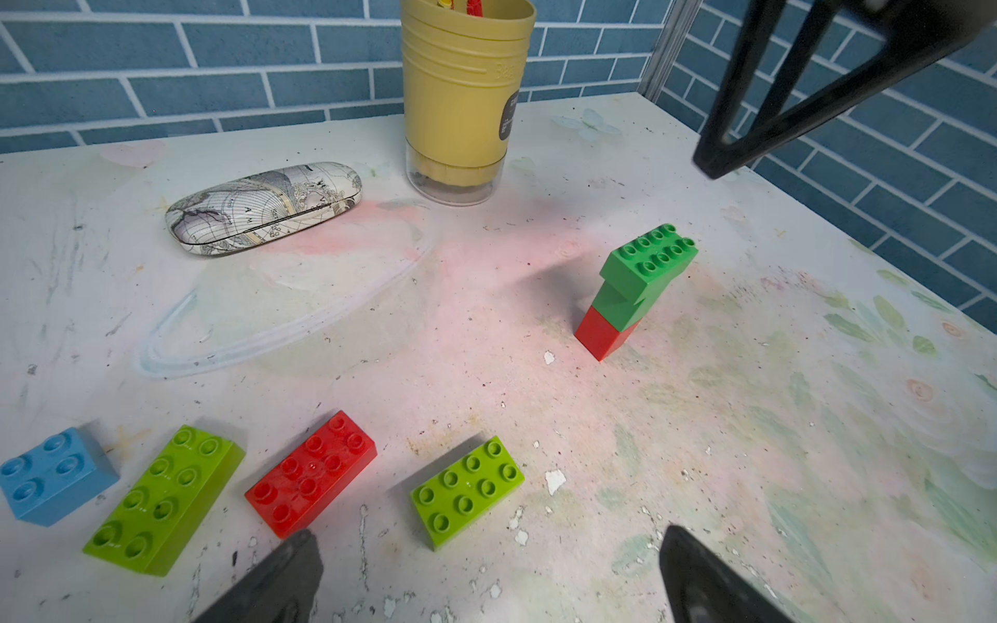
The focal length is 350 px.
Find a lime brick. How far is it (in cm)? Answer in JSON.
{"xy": [469, 487], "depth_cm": 20.6}
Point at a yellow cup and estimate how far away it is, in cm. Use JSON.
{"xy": [462, 53], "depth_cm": 27.7}
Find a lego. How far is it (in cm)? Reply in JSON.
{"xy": [147, 530], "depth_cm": 17.4}
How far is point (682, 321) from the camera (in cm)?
34.3
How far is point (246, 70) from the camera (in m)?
0.385
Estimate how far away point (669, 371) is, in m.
0.305
